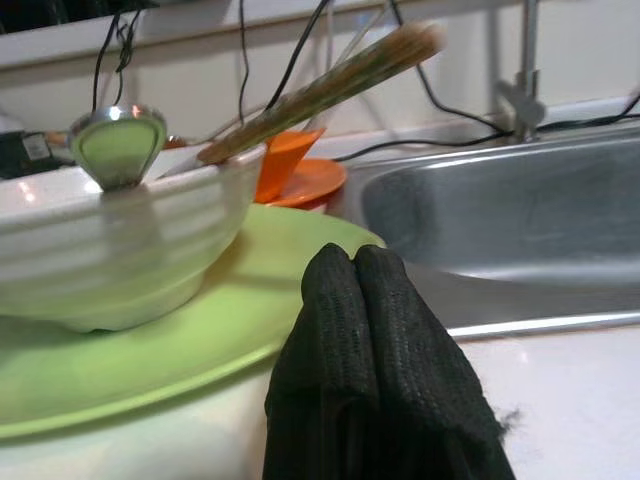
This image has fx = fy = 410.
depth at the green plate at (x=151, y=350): 16.5 cm.
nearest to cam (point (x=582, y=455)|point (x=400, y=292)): Point (x=400, y=292).
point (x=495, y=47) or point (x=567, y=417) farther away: Point (x=495, y=47).
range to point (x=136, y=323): 18.0 cm.
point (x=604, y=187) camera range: 50.7 cm.
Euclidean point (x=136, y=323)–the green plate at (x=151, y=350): 2.1 cm.
